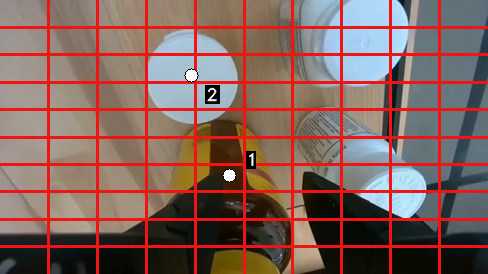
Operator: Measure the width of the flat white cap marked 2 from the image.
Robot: About 4.4 centimeters, judging by the image.
